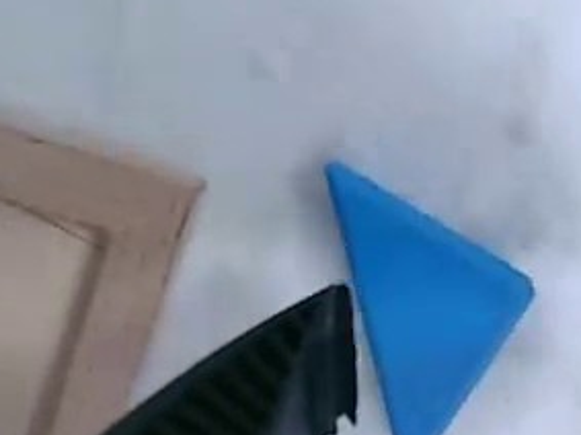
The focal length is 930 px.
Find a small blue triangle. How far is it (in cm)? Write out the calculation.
Pixel: (444, 302)
Endpoints: (363, 322), (528, 279)
Size in pixels = sqrt((528 - 363)^2 + (322 - 279)^2) = 171 px
Real size ≈ 2.3 cm
Distance = focal length * real size / size in pixels = 930 * 2.3 / 171 = 12.5 cm
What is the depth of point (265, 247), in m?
0.136
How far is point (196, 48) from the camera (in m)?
0.131
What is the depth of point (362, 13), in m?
0.129
